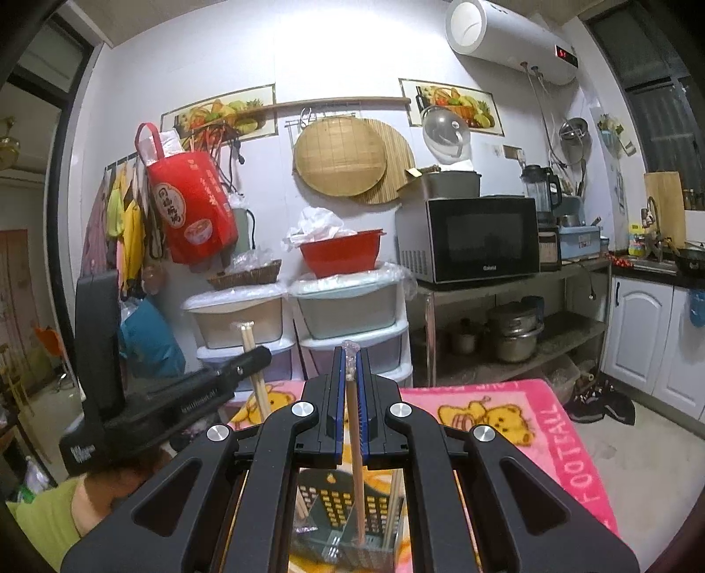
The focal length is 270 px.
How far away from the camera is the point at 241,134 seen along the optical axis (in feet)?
3.163

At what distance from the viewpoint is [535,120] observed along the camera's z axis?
1129 mm

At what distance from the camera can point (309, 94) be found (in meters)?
0.976

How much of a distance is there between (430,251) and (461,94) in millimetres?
1019

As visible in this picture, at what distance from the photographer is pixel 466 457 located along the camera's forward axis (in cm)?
6.3

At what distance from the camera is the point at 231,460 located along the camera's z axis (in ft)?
0.201

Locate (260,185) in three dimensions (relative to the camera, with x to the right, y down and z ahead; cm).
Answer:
(-36.9, -42.8, 101.6)

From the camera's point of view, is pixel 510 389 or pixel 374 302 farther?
pixel 374 302

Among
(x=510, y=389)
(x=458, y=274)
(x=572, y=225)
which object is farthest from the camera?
(x=572, y=225)

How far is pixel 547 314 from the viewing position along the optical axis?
4.318ft

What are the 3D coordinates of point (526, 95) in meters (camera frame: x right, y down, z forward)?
(1.115, -1.226, 1.094)

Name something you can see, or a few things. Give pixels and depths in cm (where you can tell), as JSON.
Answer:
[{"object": "water heater", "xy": [506, 39]}, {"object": "metal shelf", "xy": [513, 285], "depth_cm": 79.0}, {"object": "pale floor", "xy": [643, 462]}, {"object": "red bag", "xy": [190, 206], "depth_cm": 75.5}, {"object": "microwave", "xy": [480, 238], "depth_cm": 75.9}]

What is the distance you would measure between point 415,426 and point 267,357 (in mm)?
168

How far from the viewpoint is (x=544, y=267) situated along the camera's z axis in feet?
2.847

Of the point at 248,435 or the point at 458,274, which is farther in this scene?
the point at 458,274

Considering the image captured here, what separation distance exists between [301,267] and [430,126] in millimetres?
878

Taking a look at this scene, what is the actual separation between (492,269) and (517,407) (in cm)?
44.1

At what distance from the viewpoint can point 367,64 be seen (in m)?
0.982
